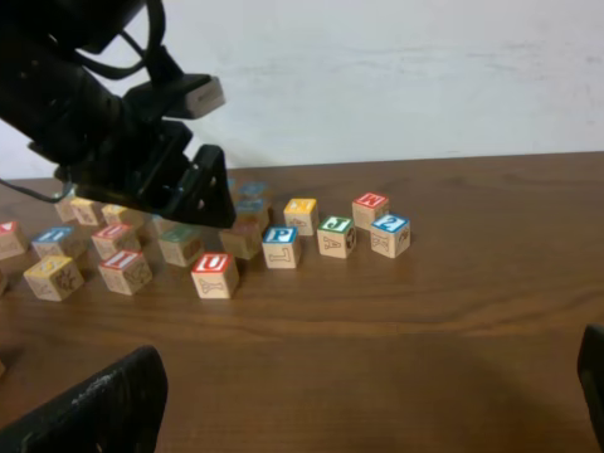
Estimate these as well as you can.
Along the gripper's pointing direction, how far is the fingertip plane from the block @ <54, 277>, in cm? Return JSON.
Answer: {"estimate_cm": 24.7}
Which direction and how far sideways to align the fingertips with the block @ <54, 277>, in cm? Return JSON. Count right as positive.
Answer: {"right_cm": -28.4}
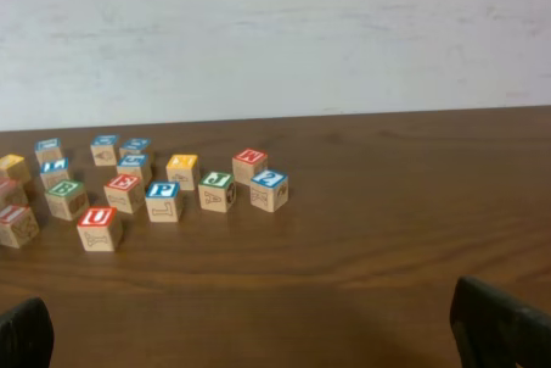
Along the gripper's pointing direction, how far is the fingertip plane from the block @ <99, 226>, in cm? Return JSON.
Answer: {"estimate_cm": 23.6}
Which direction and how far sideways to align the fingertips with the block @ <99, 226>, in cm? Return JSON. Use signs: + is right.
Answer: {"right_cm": -12.9}
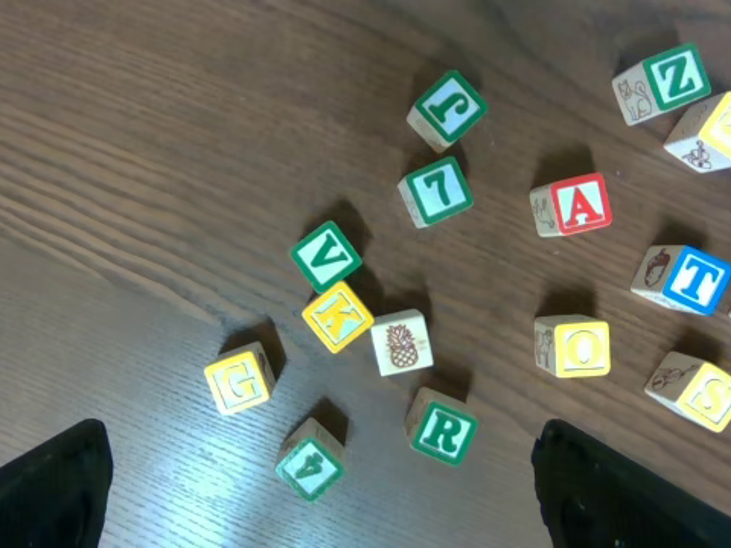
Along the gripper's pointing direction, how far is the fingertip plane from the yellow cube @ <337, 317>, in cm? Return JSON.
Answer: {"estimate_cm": 16.7}
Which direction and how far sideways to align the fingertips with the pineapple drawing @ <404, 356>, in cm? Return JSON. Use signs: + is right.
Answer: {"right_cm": 4.8}
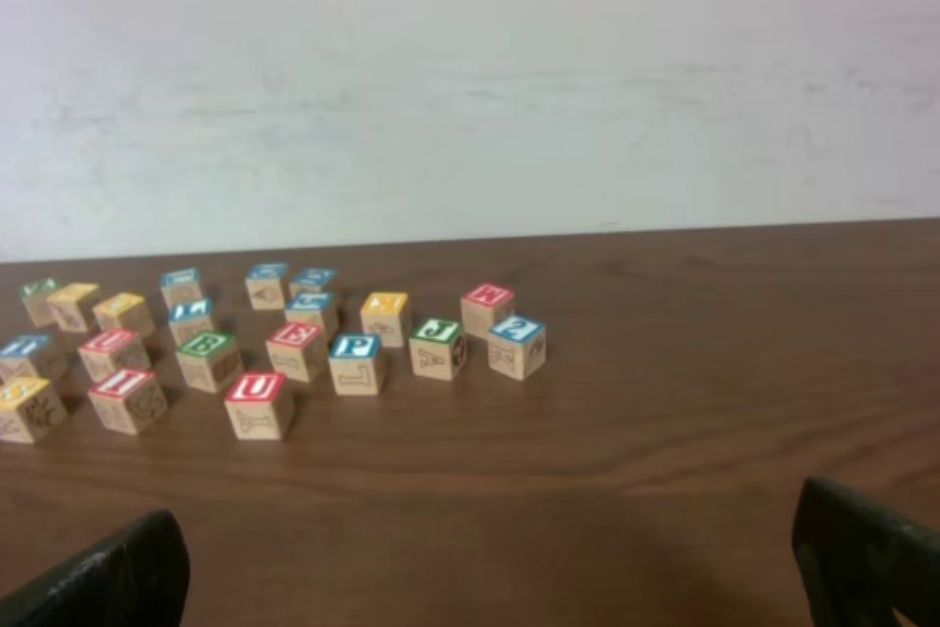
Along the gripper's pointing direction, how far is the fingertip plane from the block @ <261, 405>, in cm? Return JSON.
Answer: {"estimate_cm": 23.5}
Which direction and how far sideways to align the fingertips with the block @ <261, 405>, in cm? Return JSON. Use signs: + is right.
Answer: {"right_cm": -12.7}
